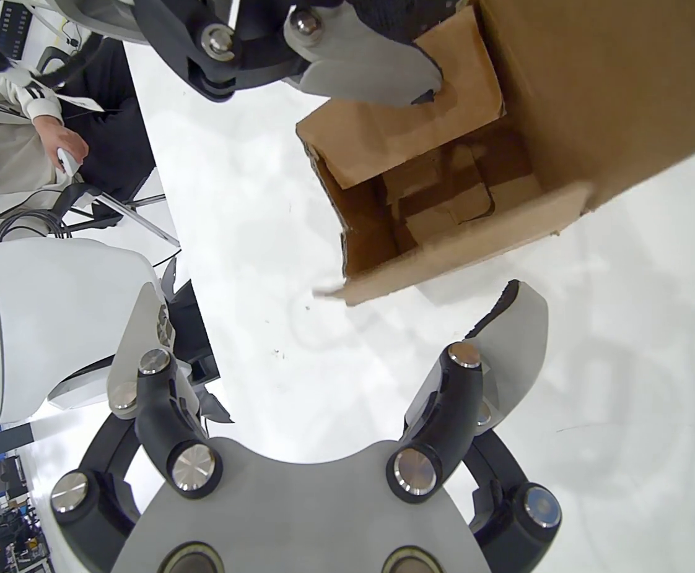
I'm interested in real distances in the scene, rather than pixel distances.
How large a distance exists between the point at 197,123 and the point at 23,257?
0.259m

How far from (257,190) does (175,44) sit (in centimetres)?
19.7

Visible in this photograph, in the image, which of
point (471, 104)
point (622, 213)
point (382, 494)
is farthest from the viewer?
point (622, 213)

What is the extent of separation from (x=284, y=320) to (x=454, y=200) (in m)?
0.164

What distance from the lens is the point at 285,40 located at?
0.069m

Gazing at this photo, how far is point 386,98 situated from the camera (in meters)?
0.092

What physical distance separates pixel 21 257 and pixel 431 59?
1.499 ft

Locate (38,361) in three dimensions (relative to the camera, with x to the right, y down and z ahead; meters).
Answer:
(-0.341, 0.085, 0.285)

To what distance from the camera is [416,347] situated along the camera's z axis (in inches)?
7.72

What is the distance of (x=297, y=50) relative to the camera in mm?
69

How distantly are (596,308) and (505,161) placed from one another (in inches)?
3.31

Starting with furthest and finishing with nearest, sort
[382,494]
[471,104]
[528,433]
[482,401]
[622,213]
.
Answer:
[528,433], [622,213], [471,104], [482,401], [382,494]

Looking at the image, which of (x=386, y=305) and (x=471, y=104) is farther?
(x=386, y=305)

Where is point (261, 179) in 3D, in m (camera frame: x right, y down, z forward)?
(-0.079, -0.093, 0.248)

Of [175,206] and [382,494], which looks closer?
[382,494]

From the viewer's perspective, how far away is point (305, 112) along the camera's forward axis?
21.6 centimetres

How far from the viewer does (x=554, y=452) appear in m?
0.164

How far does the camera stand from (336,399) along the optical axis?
0.234 meters

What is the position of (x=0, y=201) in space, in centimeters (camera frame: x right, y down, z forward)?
(-78.2, -18.9, 54.3)

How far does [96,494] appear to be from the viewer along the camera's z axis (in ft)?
0.197

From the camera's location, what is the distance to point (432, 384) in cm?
8.1

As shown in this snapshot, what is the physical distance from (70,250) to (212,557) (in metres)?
0.442
